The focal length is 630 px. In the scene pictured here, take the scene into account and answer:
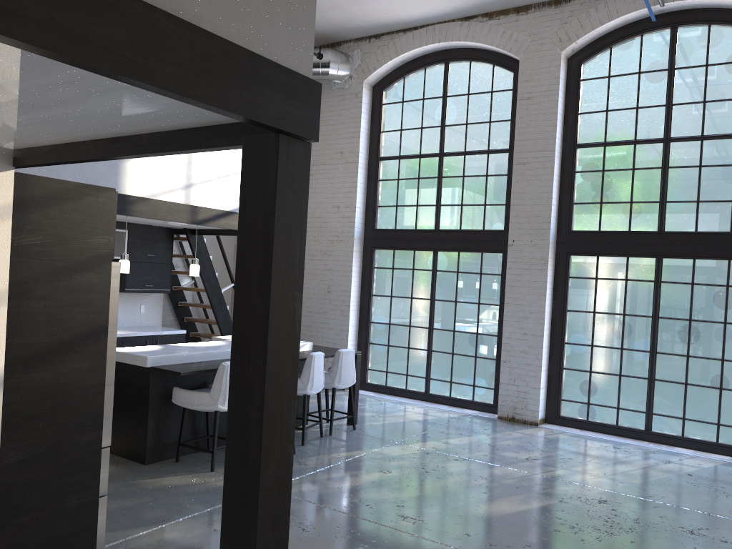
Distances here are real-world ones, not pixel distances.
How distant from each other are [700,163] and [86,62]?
7.53 meters

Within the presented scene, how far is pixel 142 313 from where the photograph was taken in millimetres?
8863

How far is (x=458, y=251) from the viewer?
9017 millimetres

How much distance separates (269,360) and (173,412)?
417 centimetres

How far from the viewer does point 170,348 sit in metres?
6.13

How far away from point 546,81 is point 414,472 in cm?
522

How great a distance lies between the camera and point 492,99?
29.0 ft

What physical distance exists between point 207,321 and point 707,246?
6.80m

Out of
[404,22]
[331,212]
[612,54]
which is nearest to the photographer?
[612,54]

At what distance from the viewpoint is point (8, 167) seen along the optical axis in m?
3.07

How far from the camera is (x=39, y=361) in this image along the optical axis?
10.9ft

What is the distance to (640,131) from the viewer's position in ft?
25.4

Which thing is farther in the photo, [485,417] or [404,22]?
[404,22]

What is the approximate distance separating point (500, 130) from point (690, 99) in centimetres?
235

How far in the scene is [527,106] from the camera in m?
8.23

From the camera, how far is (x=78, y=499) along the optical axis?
3565mm

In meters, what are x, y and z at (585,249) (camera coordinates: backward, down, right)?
(-8.02, -0.44, 2.78)

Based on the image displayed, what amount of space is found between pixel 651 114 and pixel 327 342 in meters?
5.53

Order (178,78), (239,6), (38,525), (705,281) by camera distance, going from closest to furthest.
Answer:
1. (178,78)
2. (239,6)
3. (38,525)
4. (705,281)

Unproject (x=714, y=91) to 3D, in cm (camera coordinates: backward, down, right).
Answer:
(-731, -223, 402)

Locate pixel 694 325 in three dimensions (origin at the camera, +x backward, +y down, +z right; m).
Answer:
(-7.37, 0.48, 3.82)

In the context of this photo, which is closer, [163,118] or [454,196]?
[163,118]
